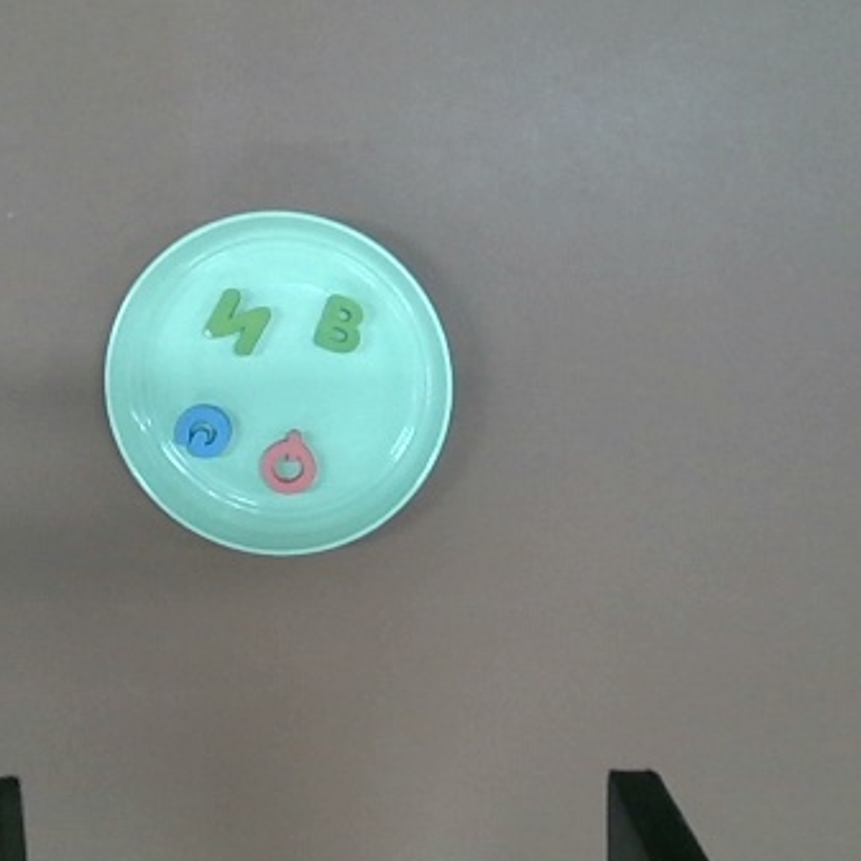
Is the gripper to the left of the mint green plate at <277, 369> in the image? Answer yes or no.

no

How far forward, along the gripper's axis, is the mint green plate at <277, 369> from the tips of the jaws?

0.43 m

